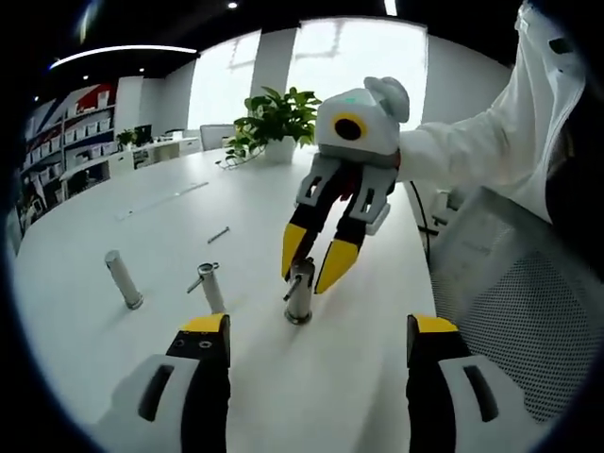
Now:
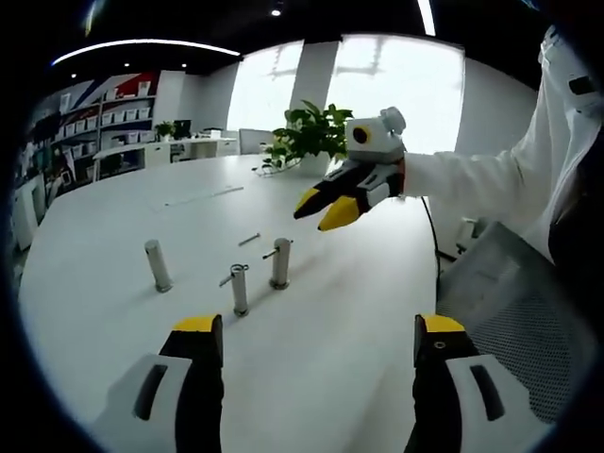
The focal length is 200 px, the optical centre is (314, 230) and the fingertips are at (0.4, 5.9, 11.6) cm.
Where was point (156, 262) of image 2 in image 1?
[120, 277]
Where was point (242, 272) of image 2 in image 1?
[210, 272]
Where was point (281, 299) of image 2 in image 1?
[259, 297]
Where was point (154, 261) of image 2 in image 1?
[118, 276]
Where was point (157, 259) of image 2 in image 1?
[120, 272]
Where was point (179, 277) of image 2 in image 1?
[149, 289]
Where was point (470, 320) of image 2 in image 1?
[466, 295]
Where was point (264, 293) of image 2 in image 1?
[240, 293]
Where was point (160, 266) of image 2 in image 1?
[124, 280]
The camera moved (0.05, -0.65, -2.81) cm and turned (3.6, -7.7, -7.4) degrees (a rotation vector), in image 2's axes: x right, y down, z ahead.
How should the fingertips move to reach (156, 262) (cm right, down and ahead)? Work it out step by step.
Same point in image 1: (120, 277)
Lens distortion: too large to triangulate
Estimated depth ≈ 17.3 cm
Right of the camera ≈ -18.1 cm
Down from the camera ≈ 3.7 cm
Offset = (right, down, depth) - fingertips = (-18.1, 3.7, 17.3) - (0.4, 5.9, 11.6) = (-18.5, -2.2, 5.7) cm
If I closed now, would that point be between the fingertips? no
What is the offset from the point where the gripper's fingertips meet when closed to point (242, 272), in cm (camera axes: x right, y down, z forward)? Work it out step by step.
Same point in image 1: (210, 272)
Lens distortion: too large to triangulate
Estimated depth ≈ 17.5 cm
Right of the camera ≈ -6.8 cm
Down from the camera ≈ 3.9 cm
Offset = (right, down, depth) - fingertips = (-6.8, 3.9, 17.5) - (0.4, 5.9, 11.6) = (-7.2, -2.0, 5.9) cm
If I closed now, would that point be between the fingertips? no
